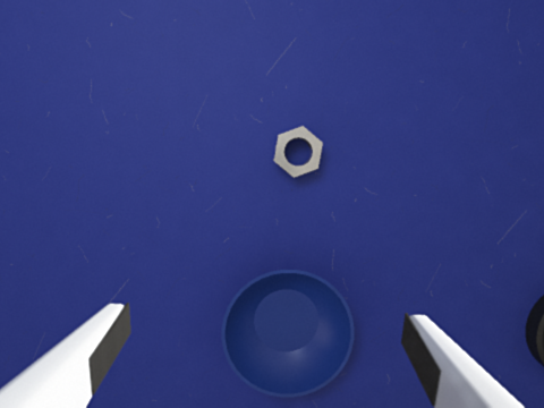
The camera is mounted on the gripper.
The depth of the bowl near (288, 333) is 38.7 centimeters.
The z-distance from the camera to the nut near (314, 151) is 35.4 centimeters.
Measured in 3D, the distance from the bowl near (288, 333) to the nut near (314, 151) is 17.1 centimeters.
From the lens, the surface at (162, 266) is about 38.3 centimeters away.
